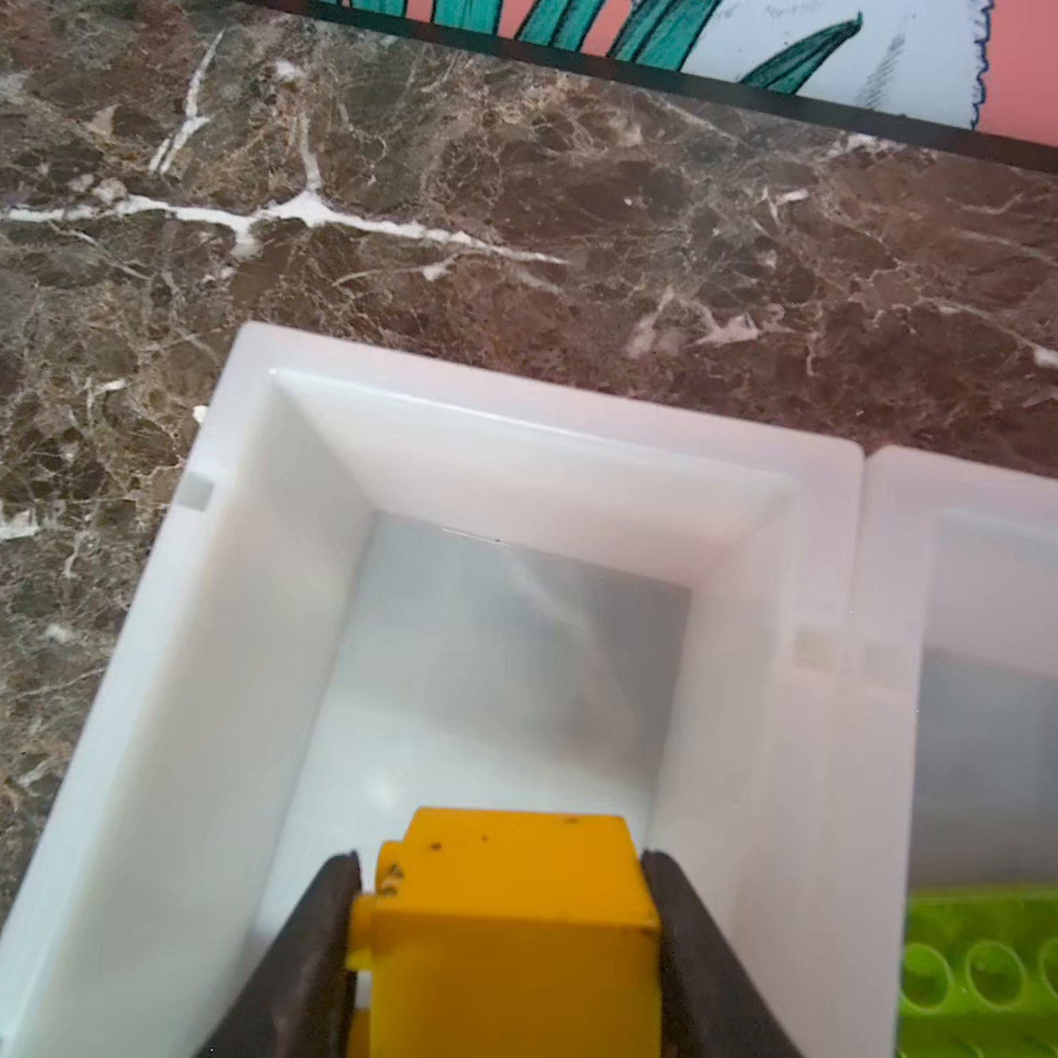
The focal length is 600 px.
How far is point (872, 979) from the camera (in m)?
0.082
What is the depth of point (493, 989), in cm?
8.0
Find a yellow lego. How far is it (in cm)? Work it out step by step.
Position in the image: (507, 927)
Edge pixels: (349, 933), (659, 933)
Span in the image = 659 - 349 = 310 px
Actual span: about 4.1 cm
Distance = focal length * actual span / span in the image = 600 * 4.1 / 310 = 7.9 cm
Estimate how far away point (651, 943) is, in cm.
7.7
